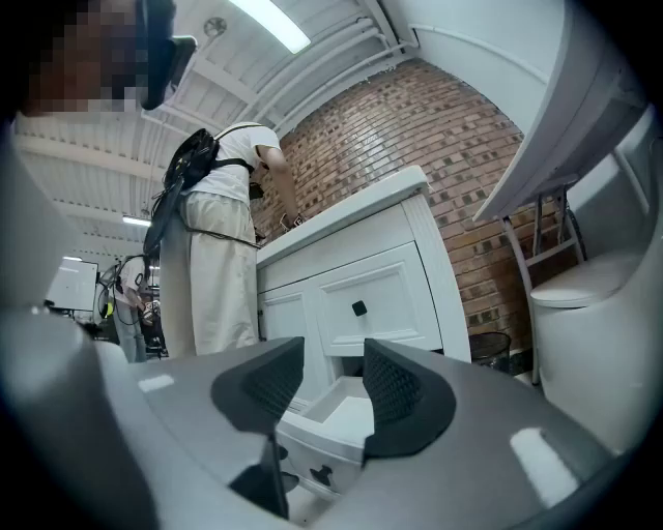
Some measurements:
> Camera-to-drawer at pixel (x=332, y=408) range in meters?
I'd estimate 0.332 m.
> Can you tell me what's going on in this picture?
A fisheye view past a gripper shows a person with a black backpack standing at a white cabinet with an open lower drawer, in a room with a brick wall and other people nearby.
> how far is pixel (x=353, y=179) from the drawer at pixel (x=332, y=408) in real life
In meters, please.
Estimated: 1.207 m.
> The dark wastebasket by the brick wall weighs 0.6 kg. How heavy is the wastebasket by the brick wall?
0.6 kg
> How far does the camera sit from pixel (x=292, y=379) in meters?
About 0.089 m from the camera.
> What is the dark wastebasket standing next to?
The white cabinet
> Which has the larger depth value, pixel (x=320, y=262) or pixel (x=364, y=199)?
Pixel (x=320, y=262) sits farther back.
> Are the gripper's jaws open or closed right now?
The gripper is open.
